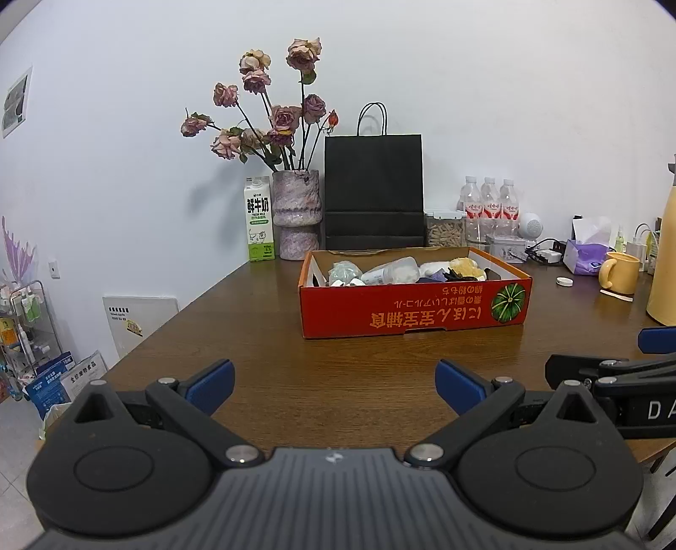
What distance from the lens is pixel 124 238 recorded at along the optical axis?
1.021 m

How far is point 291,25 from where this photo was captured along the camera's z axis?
747mm

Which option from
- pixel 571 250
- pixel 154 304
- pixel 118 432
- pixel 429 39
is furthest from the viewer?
pixel 154 304

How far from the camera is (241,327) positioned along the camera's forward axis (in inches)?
18.07

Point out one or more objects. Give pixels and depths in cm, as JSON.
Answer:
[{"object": "milk carton", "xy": [259, 220], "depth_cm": 84.8}, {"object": "brown wooden table", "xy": [262, 338], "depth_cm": 42.0}, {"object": "red cardboard box", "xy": [414, 308], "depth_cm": 39.9}, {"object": "black paper bag", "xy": [374, 190], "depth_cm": 78.4}]

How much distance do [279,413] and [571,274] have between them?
2.498ft

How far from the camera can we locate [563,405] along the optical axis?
0.235 feet

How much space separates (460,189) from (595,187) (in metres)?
0.544

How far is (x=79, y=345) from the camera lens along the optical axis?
1.229 meters

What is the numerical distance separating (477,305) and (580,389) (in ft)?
1.123

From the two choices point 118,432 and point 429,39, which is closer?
point 118,432

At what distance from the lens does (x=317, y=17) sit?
0.732 m

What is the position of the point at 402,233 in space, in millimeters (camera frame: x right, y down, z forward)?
(175, -130, 800)

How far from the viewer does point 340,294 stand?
0.390m

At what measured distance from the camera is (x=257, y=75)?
57.9 cm

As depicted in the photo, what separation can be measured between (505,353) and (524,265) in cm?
49.7

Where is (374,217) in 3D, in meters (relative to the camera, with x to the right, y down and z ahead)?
(0.100, -0.171, 0.800)
